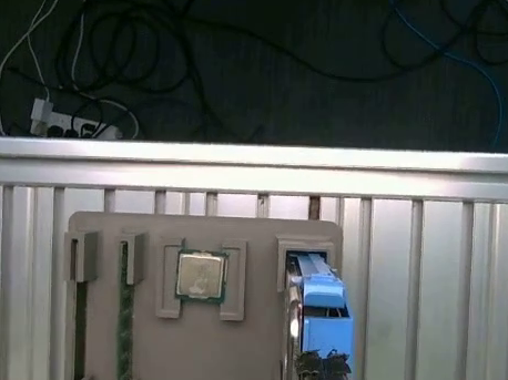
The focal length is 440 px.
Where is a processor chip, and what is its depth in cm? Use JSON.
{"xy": [201, 269], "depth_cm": 31.9}
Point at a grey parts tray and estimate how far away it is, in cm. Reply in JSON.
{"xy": [176, 297], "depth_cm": 32.2}
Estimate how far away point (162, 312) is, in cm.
32.1
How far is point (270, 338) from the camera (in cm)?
33.1
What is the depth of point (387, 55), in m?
1.150
